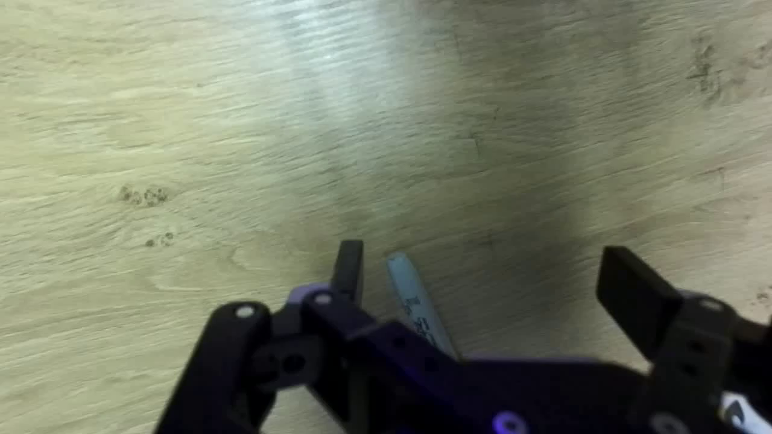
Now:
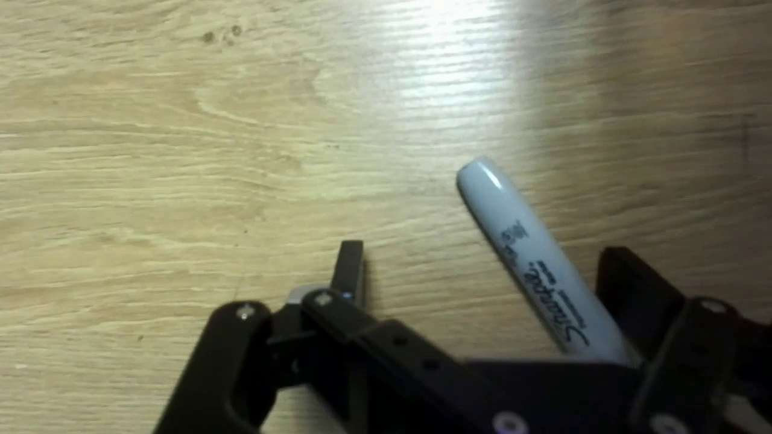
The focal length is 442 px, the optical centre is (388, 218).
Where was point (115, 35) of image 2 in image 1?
[77, 253]
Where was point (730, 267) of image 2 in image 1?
[494, 308]
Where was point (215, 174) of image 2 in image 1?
[180, 325]
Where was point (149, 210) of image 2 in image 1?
[140, 356]
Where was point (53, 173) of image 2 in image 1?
[59, 349]
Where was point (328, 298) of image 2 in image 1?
on the gripper
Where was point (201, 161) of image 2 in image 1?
[169, 319]
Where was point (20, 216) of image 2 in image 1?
[42, 382]
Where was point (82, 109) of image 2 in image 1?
[67, 305]
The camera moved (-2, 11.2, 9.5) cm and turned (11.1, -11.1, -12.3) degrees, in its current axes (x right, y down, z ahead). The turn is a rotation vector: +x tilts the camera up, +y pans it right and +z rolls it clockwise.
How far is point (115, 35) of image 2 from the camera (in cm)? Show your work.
Match in image 1: (77, 253)
Lens distortion: small
Without the rotation = (77, 253) rotated by (-11.1, 11.1, 12.3) degrees = (177, 279)
Shift in y = 279 - 35 = 244 px
Pixels from centre = 279 - 218 = 61 px
Depth = (focal length * move down - pixels from centre * move ahead) / shift = (442 * 11.2 - 61 * 9.5) / 244 = (4950.4 - 579.5) / 244 = 4370.9 / 244 = 17.9 cm
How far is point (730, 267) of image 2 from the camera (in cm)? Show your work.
Match in image 1: (494, 308)
Lens distortion: small
Without the rotation = (494, 308) rotated by (-11.1, 11.1, 12.3) degrees = (565, 445)
Shift in y = 445 - 267 = 178 px
Pixels from centre = 445 - 218 = 227 px
Depth = (focal length * move down - pixels from centre * move ahead) / shift = (442 * 11.2 - 227 * 9.5) / 178 = (4950.4 - 2156.5) / 178 = 2793.9 / 178 = 15.7 cm
